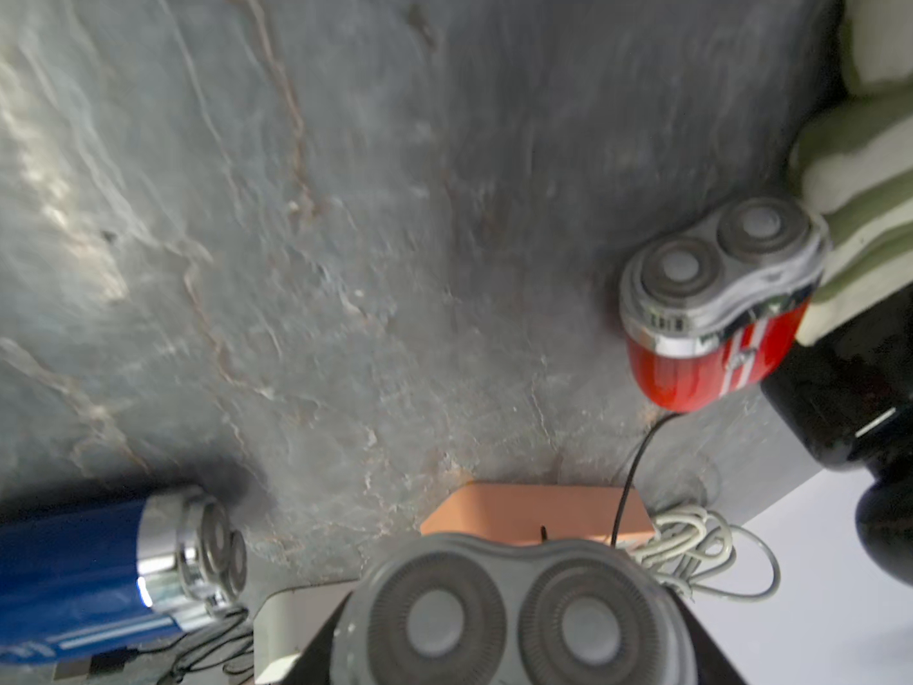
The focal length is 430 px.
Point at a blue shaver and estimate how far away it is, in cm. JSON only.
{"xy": [73, 585], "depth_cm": 11.5}
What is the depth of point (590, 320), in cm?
15.0
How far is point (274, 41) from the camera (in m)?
0.070
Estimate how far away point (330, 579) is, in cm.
24.7
